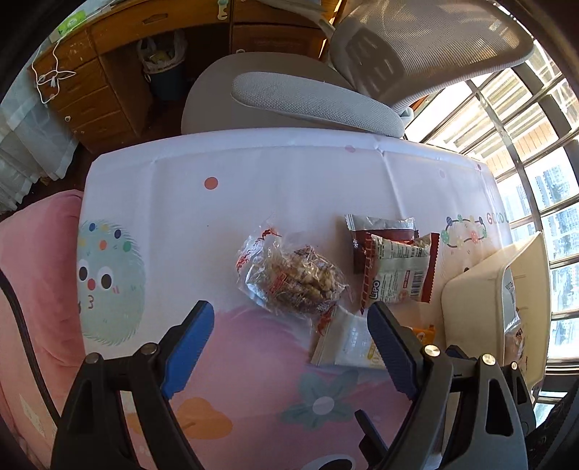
**Question:** Depth-wise, how much farther is pixel (205, 130) than pixel (331, 96) in millimetres?
**Answer:** 205

**Question:** I want to know how far pixel (121, 207) is from the camera. Use millimetres.
**Answer:** 167

**Question:** I want the one farther from the camera, pixel (233, 191) or pixel (423, 87).
**Answer:** pixel (423, 87)

**Question:** Give me the range from the camera to pixel (470, 320). Use millimetres.
**Answer:** 155

**Question:** How far does the camera sit from pixel (398, 274) in millimetres?
**Answer:** 174

